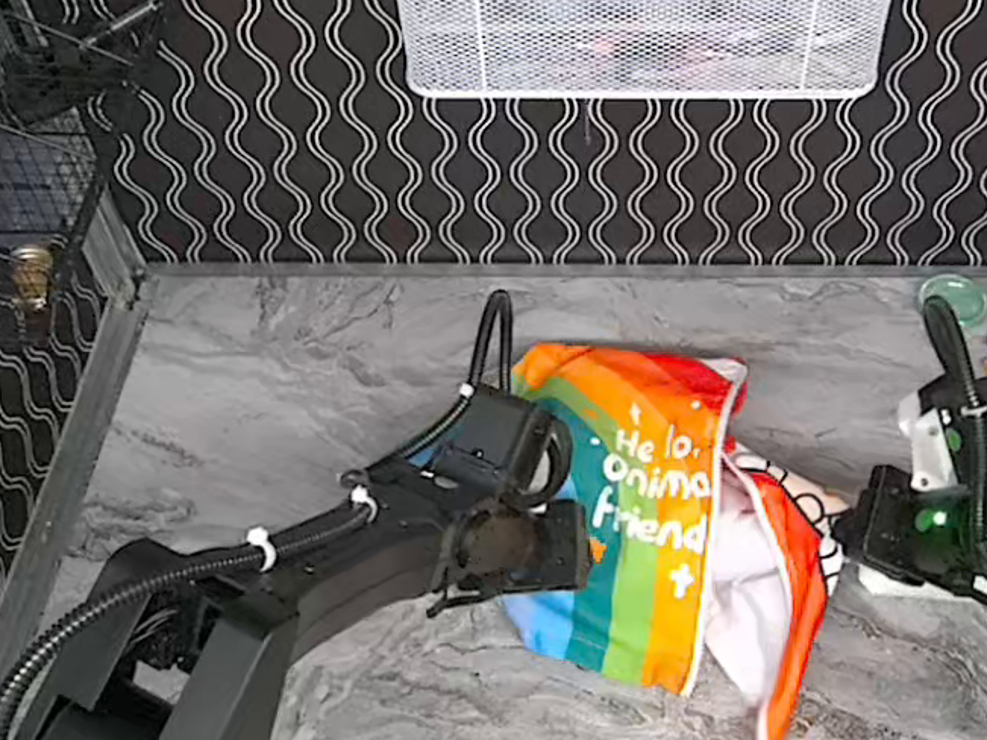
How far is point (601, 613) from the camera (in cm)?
94.7
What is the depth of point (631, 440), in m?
0.98
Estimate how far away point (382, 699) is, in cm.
92.2
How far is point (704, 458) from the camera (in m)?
0.94
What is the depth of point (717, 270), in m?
1.26
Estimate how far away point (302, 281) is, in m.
1.21
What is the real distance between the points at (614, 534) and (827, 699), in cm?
21.8
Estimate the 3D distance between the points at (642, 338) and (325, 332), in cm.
32.9
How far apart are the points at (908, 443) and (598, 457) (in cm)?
26.8
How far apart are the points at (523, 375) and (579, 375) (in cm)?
5.3
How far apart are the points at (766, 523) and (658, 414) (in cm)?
14.7
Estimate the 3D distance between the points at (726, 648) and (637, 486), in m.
0.15
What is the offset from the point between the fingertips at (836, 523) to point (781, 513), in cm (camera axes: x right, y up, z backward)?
-3.9, 0.6, -1.7
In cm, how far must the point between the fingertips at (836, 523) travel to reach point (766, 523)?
5.5
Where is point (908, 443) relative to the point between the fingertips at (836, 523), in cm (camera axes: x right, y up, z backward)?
3.8, 6.5, 6.6
